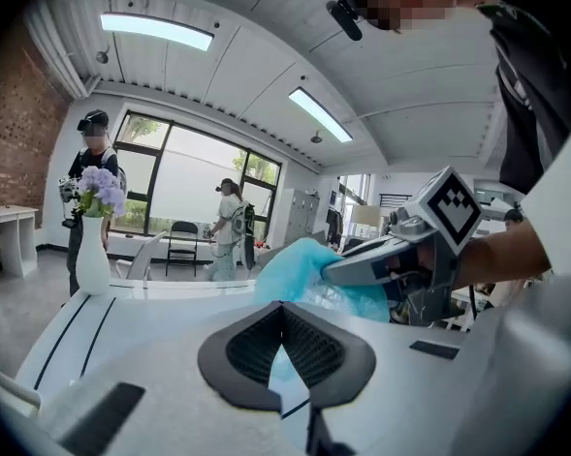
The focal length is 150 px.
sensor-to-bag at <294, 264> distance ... 0.18 meters.
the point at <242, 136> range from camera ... 2.67 meters.
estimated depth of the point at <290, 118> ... 2.27 meters.
